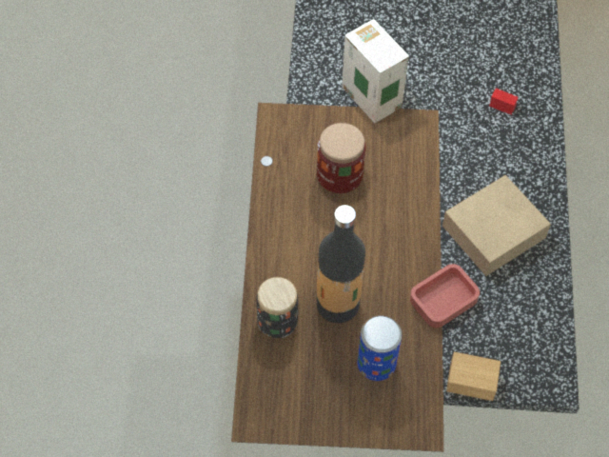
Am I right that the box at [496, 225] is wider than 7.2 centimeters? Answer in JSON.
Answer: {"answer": true}
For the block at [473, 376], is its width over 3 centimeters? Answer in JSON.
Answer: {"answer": true}
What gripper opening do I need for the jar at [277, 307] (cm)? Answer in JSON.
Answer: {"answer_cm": 7}
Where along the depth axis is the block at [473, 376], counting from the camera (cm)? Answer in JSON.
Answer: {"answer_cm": 198}
